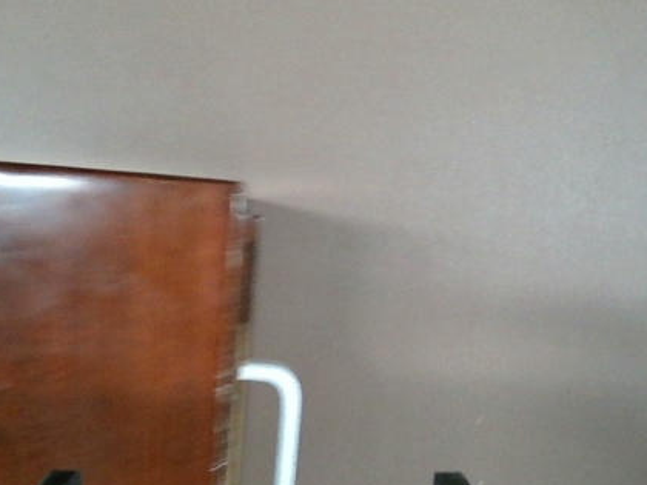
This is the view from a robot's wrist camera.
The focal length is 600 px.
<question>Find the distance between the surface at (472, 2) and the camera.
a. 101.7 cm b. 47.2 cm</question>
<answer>b. 47.2 cm</answer>
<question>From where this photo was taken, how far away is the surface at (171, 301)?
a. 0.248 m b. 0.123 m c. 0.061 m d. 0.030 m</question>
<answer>a. 0.248 m</answer>
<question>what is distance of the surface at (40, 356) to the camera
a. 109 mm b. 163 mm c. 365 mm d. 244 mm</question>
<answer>d. 244 mm</answer>
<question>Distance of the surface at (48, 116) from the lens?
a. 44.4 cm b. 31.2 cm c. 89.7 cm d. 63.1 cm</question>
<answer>a. 44.4 cm</answer>
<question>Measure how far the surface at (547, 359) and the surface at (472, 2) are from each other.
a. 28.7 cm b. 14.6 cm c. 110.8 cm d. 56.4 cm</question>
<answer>a. 28.7 cm</answer>
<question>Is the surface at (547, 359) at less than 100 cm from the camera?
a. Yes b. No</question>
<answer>a. Yes</answer>
